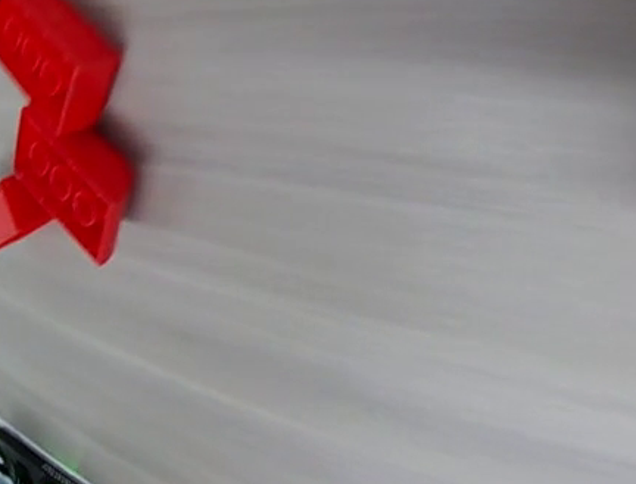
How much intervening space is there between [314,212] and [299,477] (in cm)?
11.5

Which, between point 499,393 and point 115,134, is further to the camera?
point 115,134

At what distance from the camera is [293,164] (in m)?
0.18

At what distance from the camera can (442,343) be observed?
0.585 ft

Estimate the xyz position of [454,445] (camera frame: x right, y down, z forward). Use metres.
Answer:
(0.043, 0.065, 0.190)

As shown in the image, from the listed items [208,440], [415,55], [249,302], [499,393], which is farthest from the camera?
[208,440]

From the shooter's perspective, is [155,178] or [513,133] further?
[155,178]

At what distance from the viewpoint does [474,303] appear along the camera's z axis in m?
0.17

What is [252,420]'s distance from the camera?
9.46 inches

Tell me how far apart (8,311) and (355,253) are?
25.8 centimetres

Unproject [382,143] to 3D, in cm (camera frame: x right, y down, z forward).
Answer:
(1.7, -2.6, 16.6)

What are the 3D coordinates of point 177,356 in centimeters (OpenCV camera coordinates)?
(-5.9, 4.7, 25.2)

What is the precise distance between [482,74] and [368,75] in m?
0.03

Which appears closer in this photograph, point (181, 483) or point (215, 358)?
point (215, 358)

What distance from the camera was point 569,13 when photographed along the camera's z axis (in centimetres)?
12.7

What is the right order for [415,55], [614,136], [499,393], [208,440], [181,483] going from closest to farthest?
[614,136]
[415,55]
[499,393]
[208,440]
[181,483]

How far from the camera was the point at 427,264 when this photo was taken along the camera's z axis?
172mm

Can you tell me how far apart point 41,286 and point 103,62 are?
148 mm

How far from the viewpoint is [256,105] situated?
18.4 centimetres

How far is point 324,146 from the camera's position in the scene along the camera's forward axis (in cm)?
17.6

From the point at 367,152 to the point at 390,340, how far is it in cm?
5.8

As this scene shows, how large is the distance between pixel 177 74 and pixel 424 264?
102mm

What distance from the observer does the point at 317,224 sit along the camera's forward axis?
0.616ft
